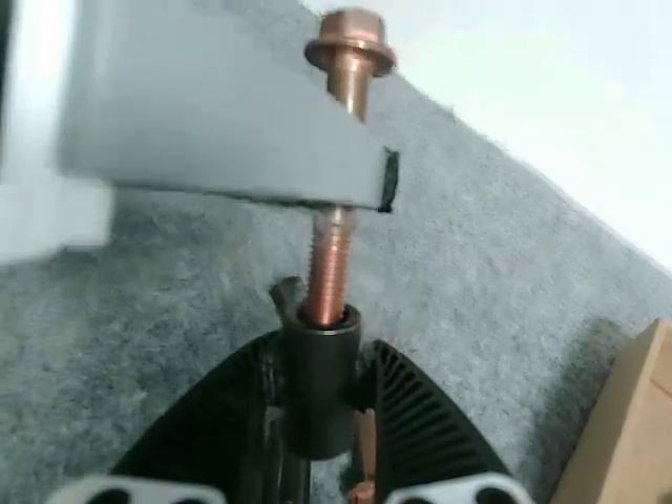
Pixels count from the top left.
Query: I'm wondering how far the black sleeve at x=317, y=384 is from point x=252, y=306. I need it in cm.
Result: about 12.9 cm
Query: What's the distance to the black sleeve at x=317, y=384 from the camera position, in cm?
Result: about 11.3 cm
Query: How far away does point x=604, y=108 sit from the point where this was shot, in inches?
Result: about 15.7 in
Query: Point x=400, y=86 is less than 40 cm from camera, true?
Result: nope
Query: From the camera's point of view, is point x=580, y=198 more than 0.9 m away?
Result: nope
